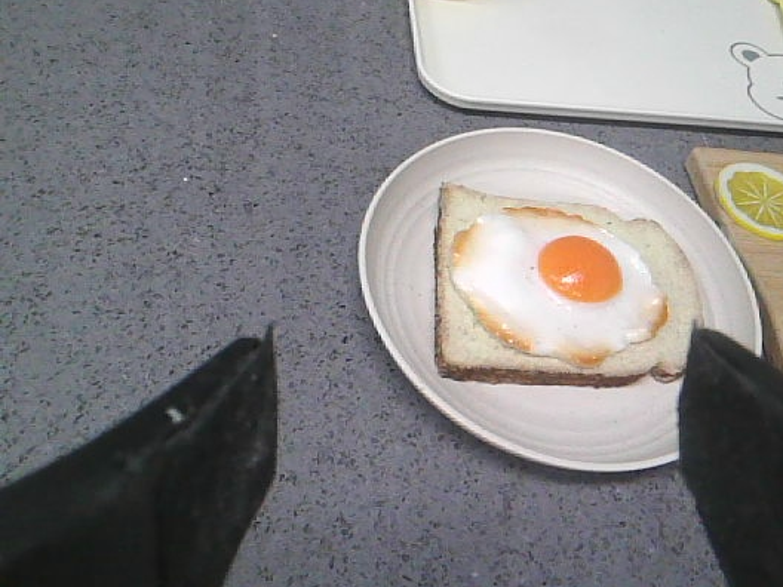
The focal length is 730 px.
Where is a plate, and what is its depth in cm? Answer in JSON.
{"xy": [565, 427], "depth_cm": 32.1}
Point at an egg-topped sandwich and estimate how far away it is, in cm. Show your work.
Pixel: (558, 294)
Edge pixels: (436, 281), (698, 293)
Size in pixels = √((698 - 436)² + (293 - 281)²) = 262 px
Actual size ≈ 13.4 cm
Distance = focal length · actual size / size in pixels = 730 · 13.4 / 262 = 37.3 cm
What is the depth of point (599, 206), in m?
0.408
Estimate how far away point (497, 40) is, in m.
0.509
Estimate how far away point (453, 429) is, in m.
0.313
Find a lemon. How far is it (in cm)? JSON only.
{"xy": [760, 197], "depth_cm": 43.3}
